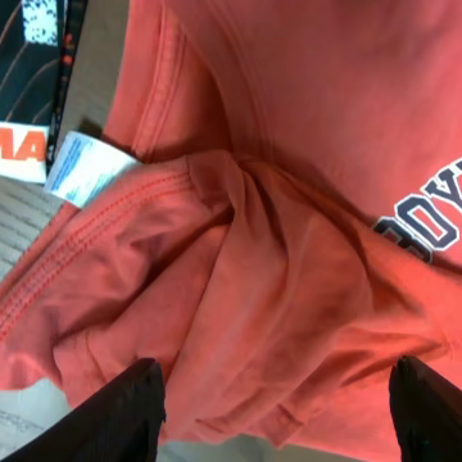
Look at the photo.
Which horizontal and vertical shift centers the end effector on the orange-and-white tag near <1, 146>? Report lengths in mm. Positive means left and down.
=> +111, -30
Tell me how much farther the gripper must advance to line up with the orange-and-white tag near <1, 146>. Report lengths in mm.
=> 94
